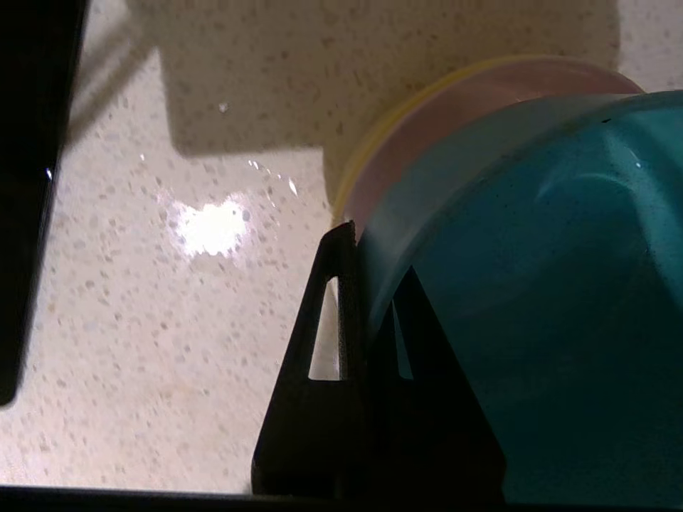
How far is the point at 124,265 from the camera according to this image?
0.636ft

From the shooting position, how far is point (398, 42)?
18.2 cm

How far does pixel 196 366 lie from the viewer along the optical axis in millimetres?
222

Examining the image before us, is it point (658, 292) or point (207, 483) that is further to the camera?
point (207, 483)

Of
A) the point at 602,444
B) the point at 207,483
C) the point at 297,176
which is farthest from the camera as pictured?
the point at 207,483

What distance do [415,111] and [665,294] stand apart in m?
0.109

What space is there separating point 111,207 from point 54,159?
2.7cm

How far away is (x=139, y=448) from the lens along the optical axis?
0.774 ft

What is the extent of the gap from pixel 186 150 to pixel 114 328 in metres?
0.090

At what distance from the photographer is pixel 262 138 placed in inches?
7.27

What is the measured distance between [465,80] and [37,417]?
251 millimetres

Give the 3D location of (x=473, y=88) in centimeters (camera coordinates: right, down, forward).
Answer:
(5.1, -6.6, 18.6)

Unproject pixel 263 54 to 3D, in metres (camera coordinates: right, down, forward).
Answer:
(-0.029, -0.076, 0.173)

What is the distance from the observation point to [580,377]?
171 millimetres

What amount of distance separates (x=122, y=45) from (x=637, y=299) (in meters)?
0.201

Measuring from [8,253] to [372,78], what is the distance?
161 millimetres

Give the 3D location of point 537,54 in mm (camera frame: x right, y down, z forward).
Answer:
(80, -83, 195)

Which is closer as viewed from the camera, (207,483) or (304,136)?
(304,136)

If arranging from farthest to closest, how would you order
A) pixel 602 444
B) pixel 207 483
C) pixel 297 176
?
pixel 207 483, pixel 297 176, pixel 602 444

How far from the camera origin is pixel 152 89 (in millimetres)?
169

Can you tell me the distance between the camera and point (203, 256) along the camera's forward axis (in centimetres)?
20.0

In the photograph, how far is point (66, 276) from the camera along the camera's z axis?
0.190 meters
